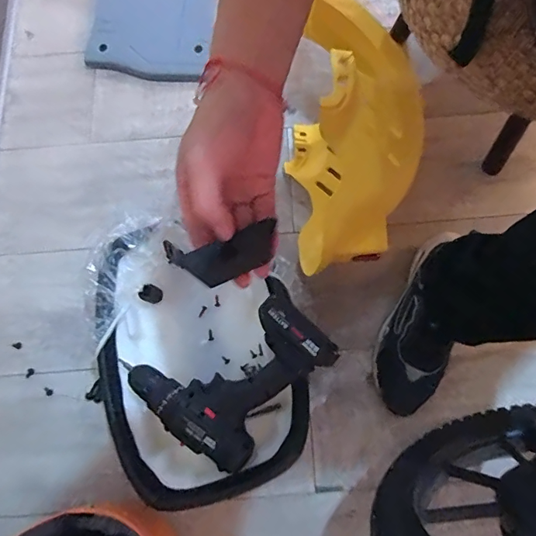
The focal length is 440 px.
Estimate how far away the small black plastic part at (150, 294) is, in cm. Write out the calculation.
Edges: (140, 289), (162, 299)
Real span: about 3.3 cm
Span in the image = sqrt((162 - 140)^2 + (299 - 289)^2) = 24 px
Depth = focal length * real span / span in the image = 440 * 3.3 / 24 = 60.5 cm
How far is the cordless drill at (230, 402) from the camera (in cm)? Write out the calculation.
Edges: (171, 434), (304, 315)
Real span: about 21.9 cm
Span in the image = sqrt((304 - 171)^2 + (434 - 315)^2) = 178 px
Depth = focal length * real span / span in the image = 440 * 21.9 / 178 = 54.1 cm
